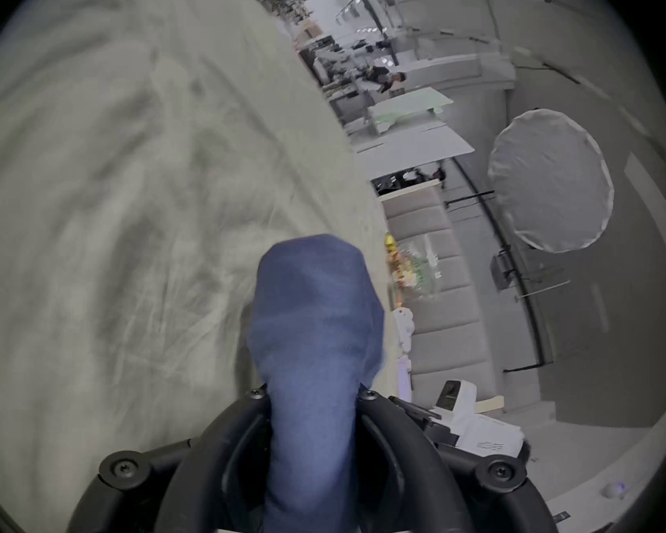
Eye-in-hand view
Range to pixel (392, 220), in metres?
About 1.188 m

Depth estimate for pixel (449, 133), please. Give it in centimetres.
About 266.2 cm

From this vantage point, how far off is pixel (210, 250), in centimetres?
About 11.7 cm

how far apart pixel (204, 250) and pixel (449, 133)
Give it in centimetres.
About 364.0 cm

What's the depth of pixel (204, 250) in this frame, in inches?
About 4.4 in

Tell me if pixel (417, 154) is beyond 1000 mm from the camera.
Yes

